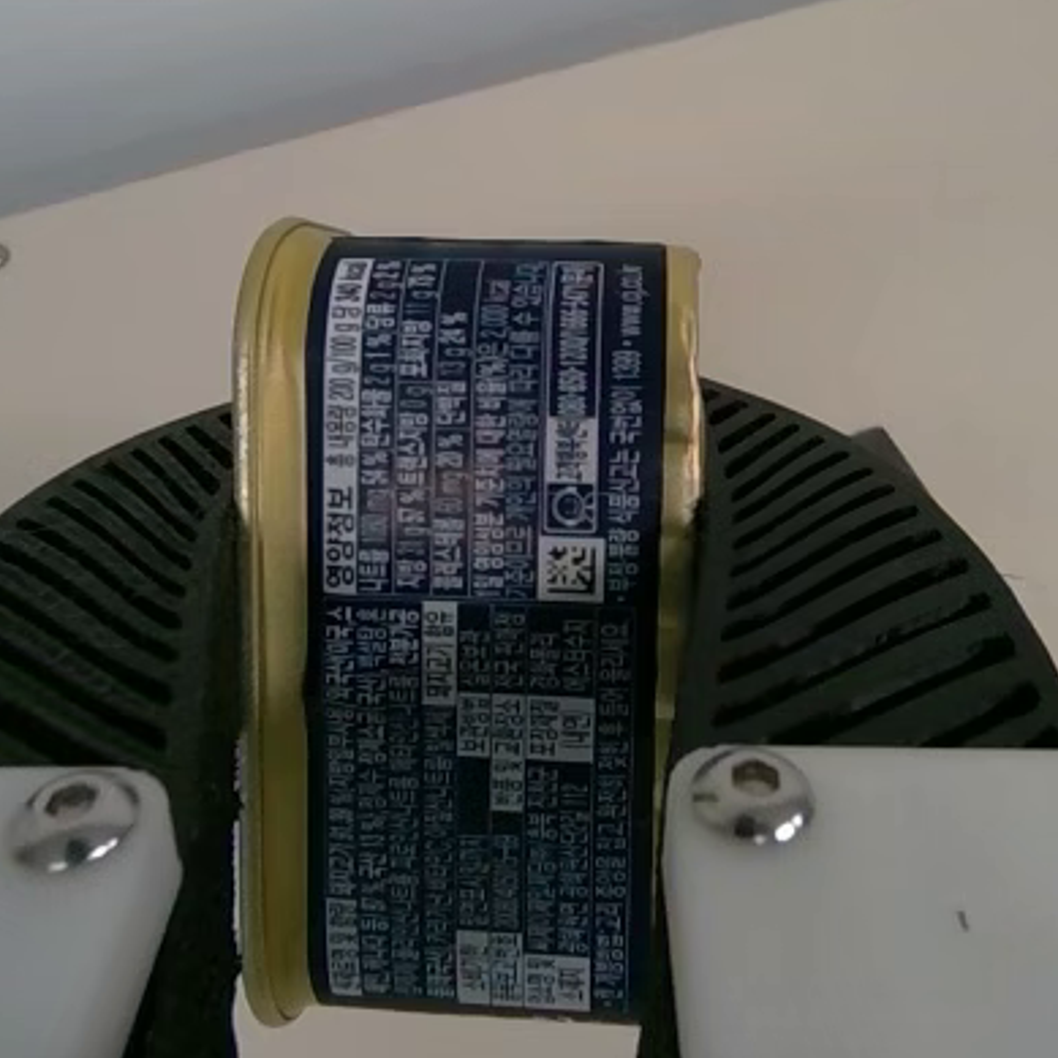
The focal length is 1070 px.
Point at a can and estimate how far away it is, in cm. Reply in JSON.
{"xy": [471, 417], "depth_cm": 10.6}
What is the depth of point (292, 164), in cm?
39.6
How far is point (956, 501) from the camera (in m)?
0.310
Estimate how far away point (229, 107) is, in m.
0.433
